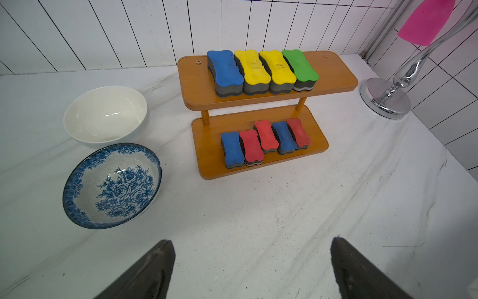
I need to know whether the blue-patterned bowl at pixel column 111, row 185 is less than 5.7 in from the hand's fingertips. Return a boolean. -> false
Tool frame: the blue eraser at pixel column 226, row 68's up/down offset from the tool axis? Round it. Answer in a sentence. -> Measured in the wrist cam image, the blue eraser at pixel column 226, row 68's vertical distance from the end effector's aim line is 3 in up.
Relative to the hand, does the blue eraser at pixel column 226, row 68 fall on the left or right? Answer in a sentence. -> From the hand's current position, the blue eraser at pixel column 226, row 68 is to the left.
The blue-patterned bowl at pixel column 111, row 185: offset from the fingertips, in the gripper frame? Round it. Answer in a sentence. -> Using the gripper's own axes, the move from the fingertips to the blue-patterned bowl at pixel column 111, row 185 is 9 in left, 3 in down and 6 in forward.
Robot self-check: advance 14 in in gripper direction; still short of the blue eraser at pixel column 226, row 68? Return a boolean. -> false
